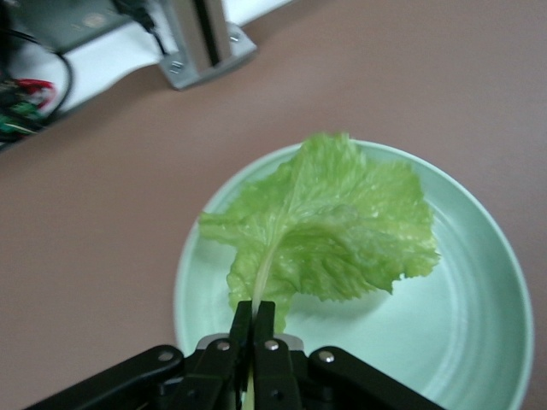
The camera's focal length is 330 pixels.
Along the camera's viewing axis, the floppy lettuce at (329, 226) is 17 centimeters out.
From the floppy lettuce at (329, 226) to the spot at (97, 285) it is 16 centimeters.
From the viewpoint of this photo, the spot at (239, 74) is 28 centimeters away.
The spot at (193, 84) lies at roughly 28 centimeters from the camera.
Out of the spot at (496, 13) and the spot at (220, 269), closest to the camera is the spot at (220, 269).
